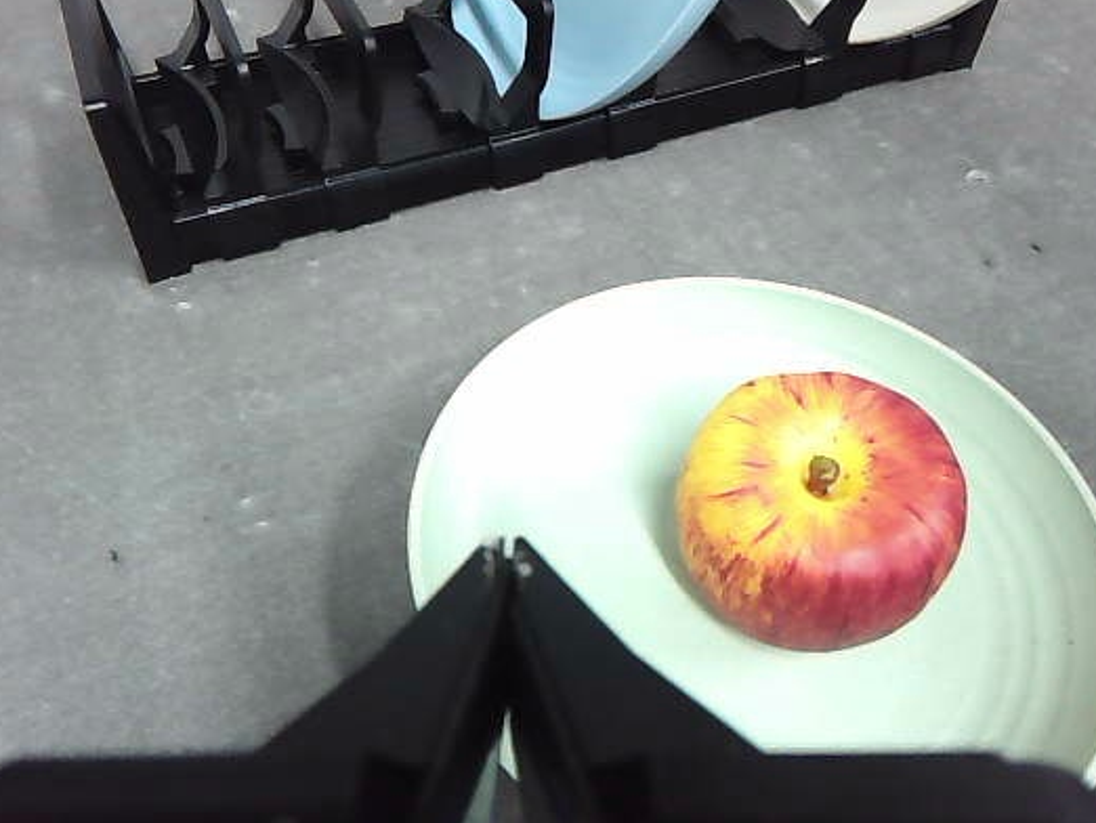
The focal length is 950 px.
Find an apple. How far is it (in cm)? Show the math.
Position in the image: (822, 507)
Opposite edges: (677, 511), (966, 511)
Size in pixels = 966 - 677 = 289 px
Physical size: about 7.3 cm
Distance = focal length * physical size / size in pixels = 950 * 7.3 / 289 = 24.0 cm
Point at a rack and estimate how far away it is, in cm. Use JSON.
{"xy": [345, 166], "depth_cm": 38.6}
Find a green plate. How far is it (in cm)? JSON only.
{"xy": [551, 437], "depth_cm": 31.5}
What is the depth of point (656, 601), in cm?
28.0
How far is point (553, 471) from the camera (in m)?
0.310
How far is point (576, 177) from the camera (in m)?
0.419
